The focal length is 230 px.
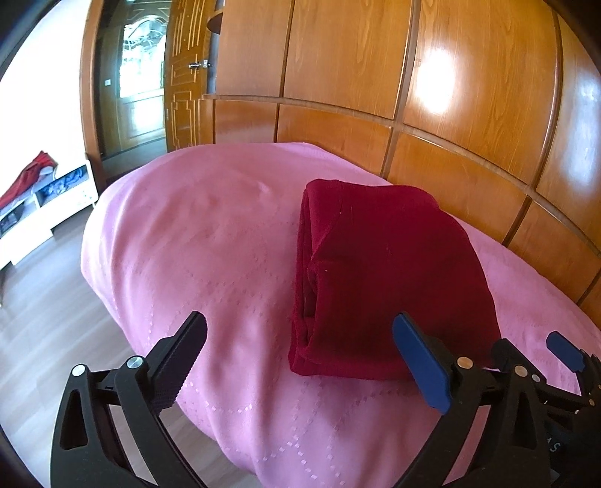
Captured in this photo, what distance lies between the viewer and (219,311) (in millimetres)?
199

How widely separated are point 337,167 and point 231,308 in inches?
18.59

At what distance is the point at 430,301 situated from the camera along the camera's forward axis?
160 millimetres

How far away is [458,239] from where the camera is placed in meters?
0.213

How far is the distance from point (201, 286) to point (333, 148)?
563 mm

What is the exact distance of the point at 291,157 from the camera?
55.4 centimetres

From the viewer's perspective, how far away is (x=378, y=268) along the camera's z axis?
181 millimetres

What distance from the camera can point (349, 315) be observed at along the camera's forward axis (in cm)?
15.0

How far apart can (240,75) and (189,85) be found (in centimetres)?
99.8

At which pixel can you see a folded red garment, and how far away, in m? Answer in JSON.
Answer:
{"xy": [391, 278], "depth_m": 0.175}

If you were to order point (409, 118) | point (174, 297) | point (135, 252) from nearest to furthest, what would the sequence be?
point (174, 297) < point (135, 252) < point (409, 118)

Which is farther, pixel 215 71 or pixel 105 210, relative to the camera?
pixel 215 71

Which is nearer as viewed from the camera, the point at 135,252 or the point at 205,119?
the point at 135,252

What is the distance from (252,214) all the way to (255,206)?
0.026 meters

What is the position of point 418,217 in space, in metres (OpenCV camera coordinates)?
(0.129, -0.039, 0.236)

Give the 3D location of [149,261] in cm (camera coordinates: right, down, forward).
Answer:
(-18.5, 1.0, 23.7)

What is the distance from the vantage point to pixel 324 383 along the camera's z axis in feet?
0.520

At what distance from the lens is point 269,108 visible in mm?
682
